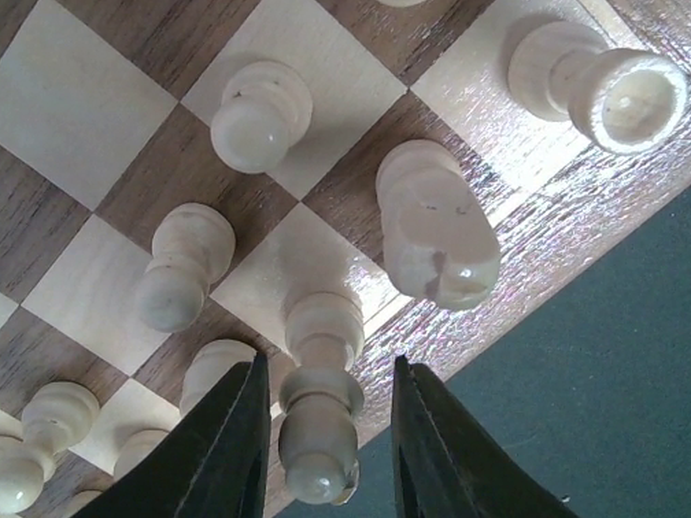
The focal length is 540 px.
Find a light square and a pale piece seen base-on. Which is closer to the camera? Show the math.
Light square: at (67, 104), depth: about 10.1 cm
Pale piece seen base-on: at (621, 97), depth: about 6.9 cm
Comparison: 6.9 < 10.1
Answer: pale piece seen base-on
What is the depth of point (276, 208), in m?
0.11
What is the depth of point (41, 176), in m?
0.11
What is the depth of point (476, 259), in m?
0.07
